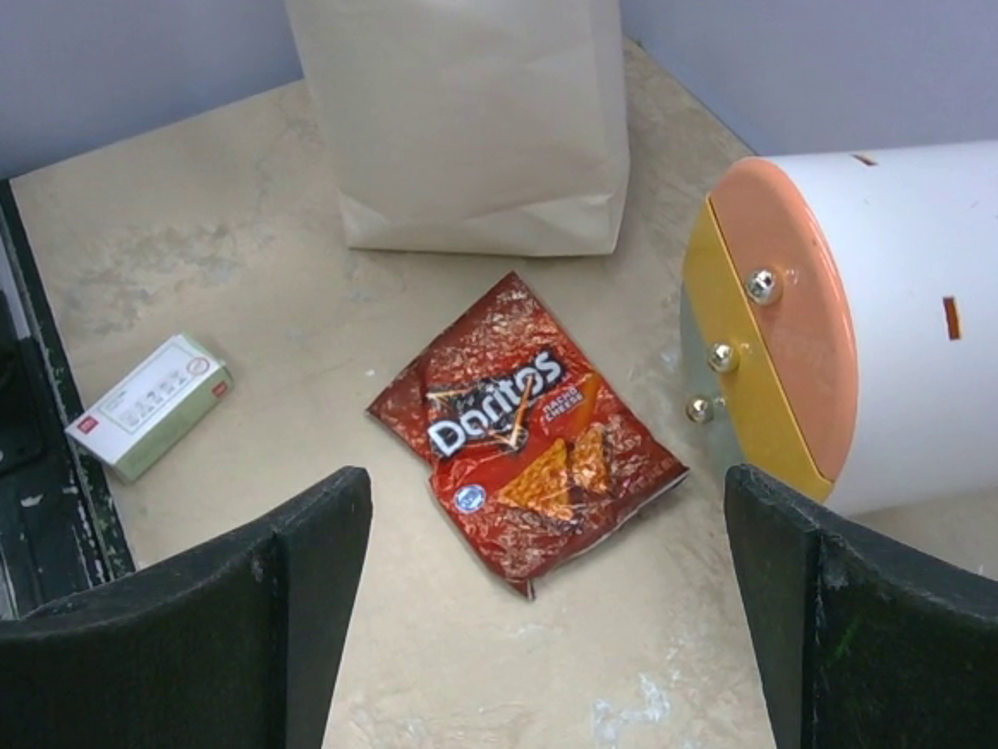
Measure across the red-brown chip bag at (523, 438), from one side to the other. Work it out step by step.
Actual size ≈ 16.4 cm
Edges: (445, 507), (597, 375)
Size in the image = sqrt((597 - 445)^2 + (507 - 375)^2) = 201 px
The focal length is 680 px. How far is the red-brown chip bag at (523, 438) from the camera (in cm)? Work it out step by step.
Distance = focal length * actual size / size in the image = 680 * 16.4 / 201 = 55.5 cm
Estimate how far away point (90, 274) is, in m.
0.640
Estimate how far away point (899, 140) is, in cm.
60.1
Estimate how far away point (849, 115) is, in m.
0.634
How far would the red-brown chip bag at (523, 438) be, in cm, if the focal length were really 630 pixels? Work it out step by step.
Distance = focal length * actual size / size in the image = 630 * 16.4 / 201 = 51.4 cm
